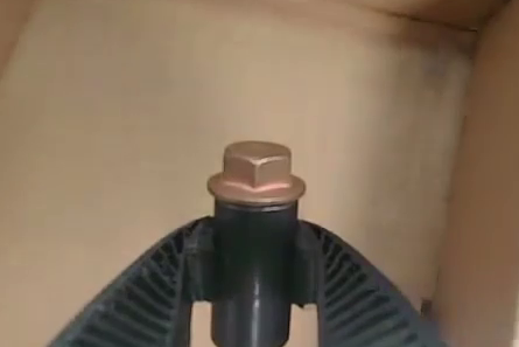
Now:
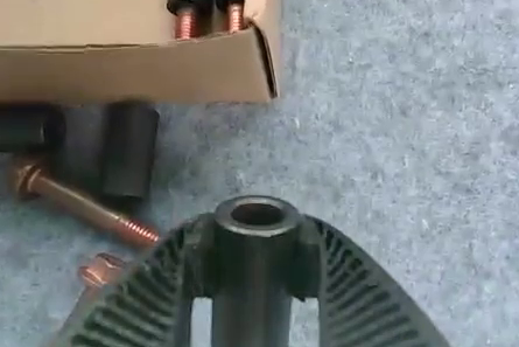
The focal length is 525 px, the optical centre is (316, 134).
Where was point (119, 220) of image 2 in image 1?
out of view
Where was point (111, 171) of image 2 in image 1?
out of view
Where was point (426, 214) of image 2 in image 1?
out of view
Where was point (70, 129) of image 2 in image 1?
out of view
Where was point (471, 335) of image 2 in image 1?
out of view
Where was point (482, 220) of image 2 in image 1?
out of view
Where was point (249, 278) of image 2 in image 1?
moved
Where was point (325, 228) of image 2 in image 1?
on the gripper
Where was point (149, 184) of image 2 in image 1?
out of view
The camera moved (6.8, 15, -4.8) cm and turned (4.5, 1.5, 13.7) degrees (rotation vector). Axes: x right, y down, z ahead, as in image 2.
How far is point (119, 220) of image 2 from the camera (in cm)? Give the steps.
Match in image 1: out of view, so can't triangulate
Depth by eye ≈ 19.0 cm
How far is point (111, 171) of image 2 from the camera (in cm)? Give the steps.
Match in image 1: out of view, so can't triangulate
Depth by eye ≈ 19.0 cm
